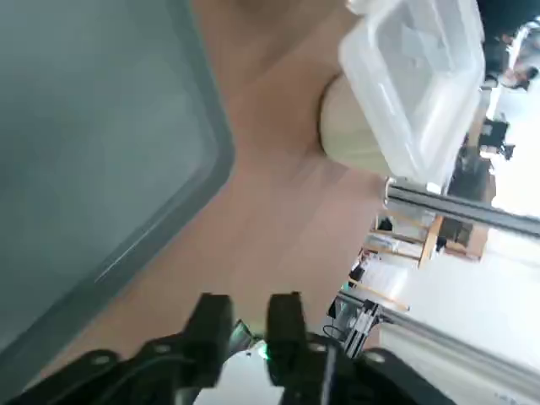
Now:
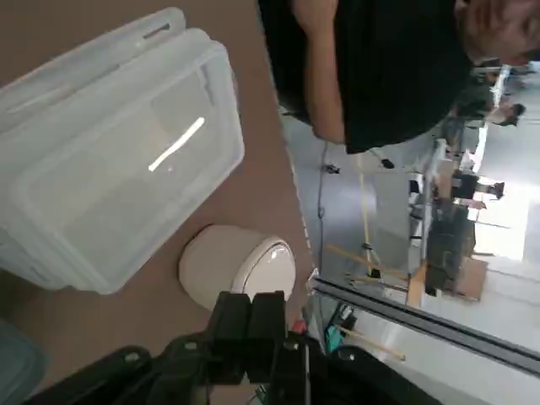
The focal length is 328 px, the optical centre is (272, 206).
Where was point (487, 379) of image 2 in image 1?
[485, 330]
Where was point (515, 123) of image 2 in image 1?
[526, 87]
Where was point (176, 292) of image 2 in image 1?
[315, 141]
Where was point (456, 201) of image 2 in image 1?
[483, 150]
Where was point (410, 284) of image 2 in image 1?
[427, 234]
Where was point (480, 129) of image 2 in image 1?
[493, 90]
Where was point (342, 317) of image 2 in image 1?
[352, 268]
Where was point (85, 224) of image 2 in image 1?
out of view
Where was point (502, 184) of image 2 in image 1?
[513, 146]
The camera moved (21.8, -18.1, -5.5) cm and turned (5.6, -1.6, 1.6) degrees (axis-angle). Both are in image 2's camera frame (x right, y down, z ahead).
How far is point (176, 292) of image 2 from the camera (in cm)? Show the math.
Match in image 1: (315, 141)
Lens distortion: small
With the camera's turn undone = (315, 141) rotated by (-5.6, 1.6, -1.6) degrees = (322, 172)
Disparity in x = 322 - 176 = 146 px
Pixels from centre = 322 - 272 = 50 px
Depth = (focal length * move right - pixels from centre * move ahead) / disparity = (328 * 21.8 - 50 * (-5.5)) / 146 = (7150.4 - (-275)) / 146 = 7425.4 / 146 = 50.9 cm
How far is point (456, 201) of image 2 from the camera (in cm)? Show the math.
Match in image 1: (483, 150)
Lens distortion: small
With the camera's turn undone = (483, 150) rotated by (-5.6, 1.6, -1.6) degrees = (492, 176)
Disparity in x = 492 - 456 = 36 px
Pixels from centre = 492 - 272 = 220 px
Depth = (focal length * move right - pixels from centre * move ahead) / disparity = (328 * 21.8 - 220 * (-5.5)) / 36 = (7150.4 - (-1210)) / 36 = 8360.4 / 36 = 232.2 cm
